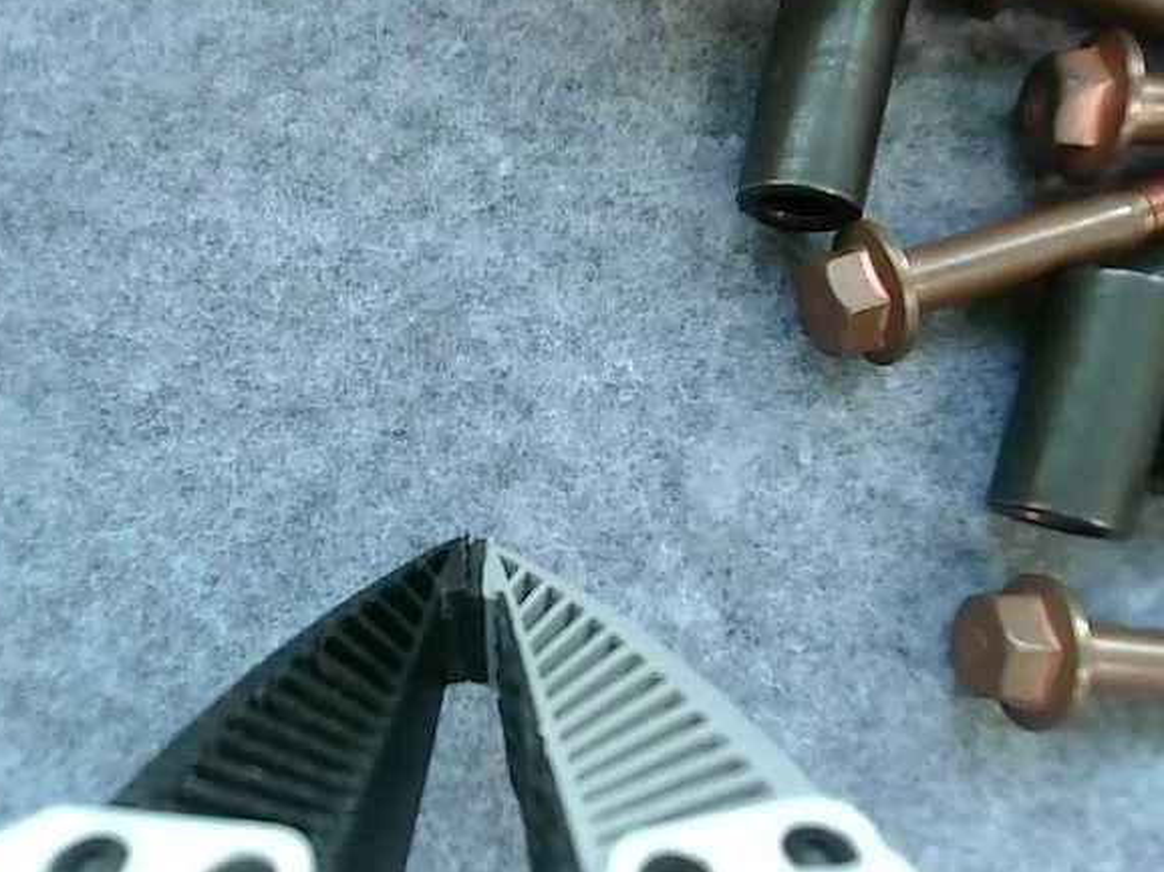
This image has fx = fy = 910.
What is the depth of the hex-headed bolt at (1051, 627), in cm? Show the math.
Actual span ≈ 1.6 cm
Opposite edges: (1035, 574), (1076, 709)
Span in the image = √((1076 − 1035)² + (709 − 574)²) = 141 px
Depth = focal length × actual span / span in the image = 910 × 1.6 / 141 = 10.3 cm
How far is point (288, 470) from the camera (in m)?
0.126
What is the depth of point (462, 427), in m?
0.126
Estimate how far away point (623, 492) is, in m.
0.125
